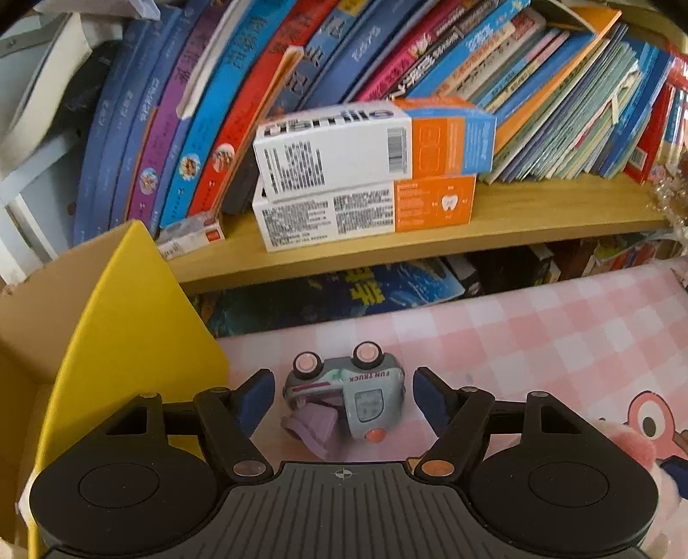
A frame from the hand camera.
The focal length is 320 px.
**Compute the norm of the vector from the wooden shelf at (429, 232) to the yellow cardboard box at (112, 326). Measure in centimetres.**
19.3

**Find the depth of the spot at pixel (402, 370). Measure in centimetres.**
15.1

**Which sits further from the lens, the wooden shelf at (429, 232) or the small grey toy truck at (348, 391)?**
wooden shelf

